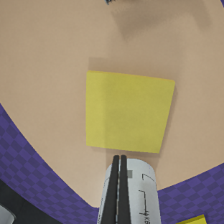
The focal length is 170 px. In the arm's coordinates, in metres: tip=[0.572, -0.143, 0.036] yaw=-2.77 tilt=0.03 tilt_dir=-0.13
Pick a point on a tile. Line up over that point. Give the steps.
Tile: pixel (126, 110)
Spot straight below the gripper: (124, 118)
Offset right in the image ≈ 0.003 m
Offset up in the image ≈ 0.010 m
Image right, in the arm's axes = (cos(yaw), sin(yaw)) = (cos(-2.77), sin(-2.77)) = (-0.932, -0.363)
Image up, in the arm's axes = (-sin(yaw), cos(yaw)) = (0.363, -0.932)
Move = offset right × image right + offset up × image up = 0.003 × (-0.932, -0.363) + 0.010 × (0.363, -0.932) = (0.001, -0.010) m
New position = tip + move = (0.572, -0.143) + (0.001, -0.010) = (0.573, -0.153) m
Length of the move = √(0.001² + (-0.010)²) = 0.010 m
Lined up to begin with (within 0.02 m)? 0.010 < 0.02, so yes
